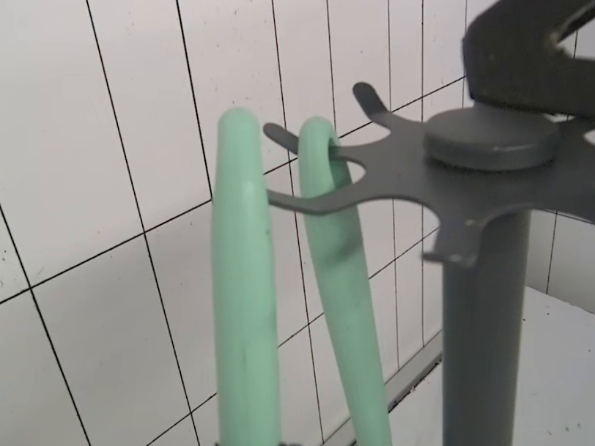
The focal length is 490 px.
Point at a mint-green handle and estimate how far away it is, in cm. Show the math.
Pixel: (245, 283)
Edges: (216, 369), (278, 366)
Apparent span = √((278 - 216)² + (369 - 366)²) = 62 px
Actual span ≈ 1.1 cm
Depth = focal length · actual span / apparent span = 490 · 1.1 / 62 = 8.7 cm
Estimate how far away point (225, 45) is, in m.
0.350
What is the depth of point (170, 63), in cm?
32.8
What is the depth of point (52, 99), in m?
0.287
